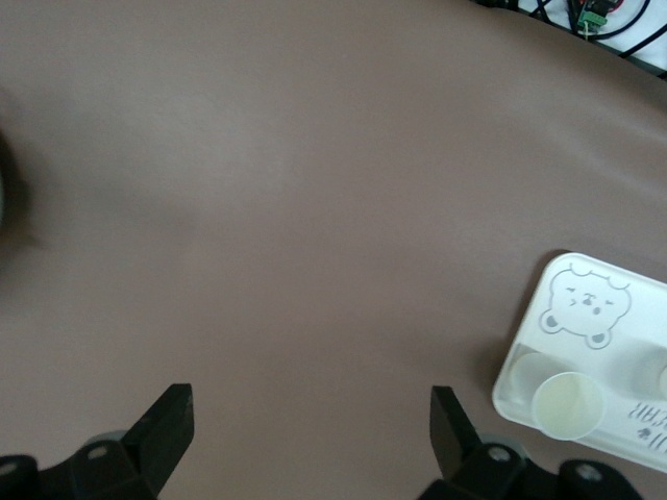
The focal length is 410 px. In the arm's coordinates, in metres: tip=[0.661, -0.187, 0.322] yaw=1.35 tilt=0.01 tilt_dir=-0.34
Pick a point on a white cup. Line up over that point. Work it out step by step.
White cup: at (566, 400)
Spot straight below the gripper: (329, 279)
Error right in the picture ≈ 0.257 m
Error up in the picture ≈ -0.126 m
Picture right, in the arm's axes = (cos(yaw), sin(yaw)) = (cos(1.35), sin(1.35)) = (0.219, 0.976)
Picture up, in the arm's axes = (-sin(yaw), cos(yaw)) = (-0.976, 0.219)
Move = error right * picture right + error up * picture up = 0.257 * (0.219, 0.976) + (-0.126) * (-0.976, 0.219) = (0.179, 0.223) m
New position = tip + move = (0.661, -0.187) + (0.179, 0.223) = (0.840, 0.036) m
Length of the move = sqrt(0.179^2 + 0.223^2) = 0.286 m
Already lined up (within 0.02 m)? 0.286 >= 0.02, so no
